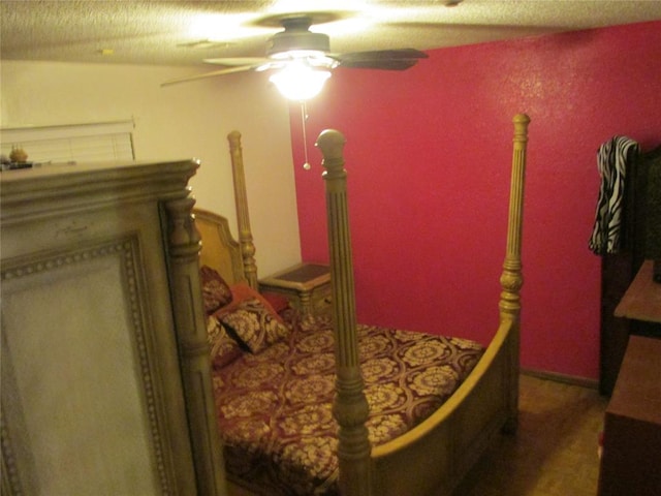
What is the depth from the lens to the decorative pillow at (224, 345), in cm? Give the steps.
Edges: (208, 316), (231, 363)
Real size parallel to the image plane ~ 29.0 cm
Apparent size = sqrt((231 - 208)**2 + (363 - 316)**2) = 52 px
Focal length ~ 560 px
Depth = focal length * real size / apparent size = 560 * 29.0 / 52 = 312.3 cm
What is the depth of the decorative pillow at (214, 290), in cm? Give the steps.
Edges: (205, 265), (212, 314)
Real size parallel to the image plane ~ 30.5 cm
Apparent size = sqrt((212 - 205)**2 + (314 - 265)**2) = 49 px
Depth = focal length * real size / apparent size = 560 * 30.5 / 49 = 348.6 cm
